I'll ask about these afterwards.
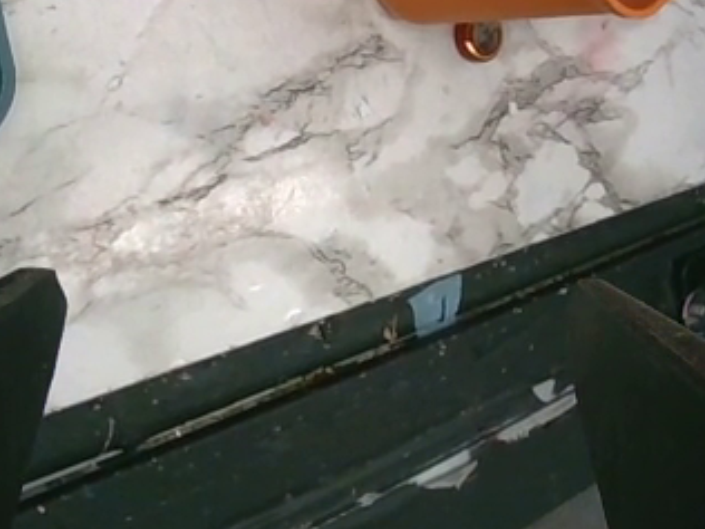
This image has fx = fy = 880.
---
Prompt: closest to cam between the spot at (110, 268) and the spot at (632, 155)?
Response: The spot at (110, 268).

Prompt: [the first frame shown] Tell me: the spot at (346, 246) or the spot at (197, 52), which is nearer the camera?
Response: The spot at (197, 52).

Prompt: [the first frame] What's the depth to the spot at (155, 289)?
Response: Around 33.8 cm.

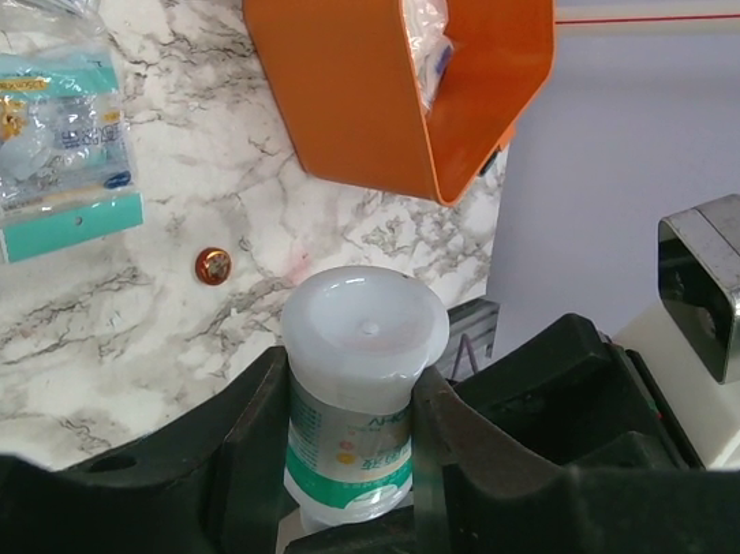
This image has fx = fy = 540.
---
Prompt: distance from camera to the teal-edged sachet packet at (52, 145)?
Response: Around 25.7 cm.

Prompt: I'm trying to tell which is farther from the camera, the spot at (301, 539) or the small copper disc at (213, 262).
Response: The small copper disc at (213, 262).

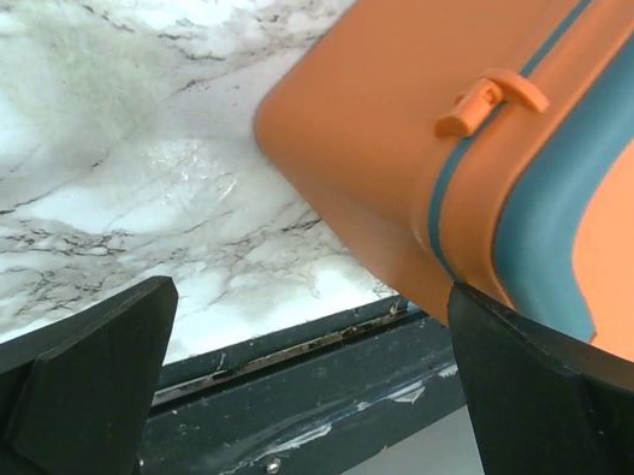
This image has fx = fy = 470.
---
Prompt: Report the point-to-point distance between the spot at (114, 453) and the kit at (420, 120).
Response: Around 12.1 cm.

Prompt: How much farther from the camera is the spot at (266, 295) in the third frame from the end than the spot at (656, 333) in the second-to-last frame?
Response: 18.2 cm.

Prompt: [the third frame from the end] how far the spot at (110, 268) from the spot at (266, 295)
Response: Around 7.0 cm.

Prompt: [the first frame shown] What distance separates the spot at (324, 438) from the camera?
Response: Around 40.0 cm.

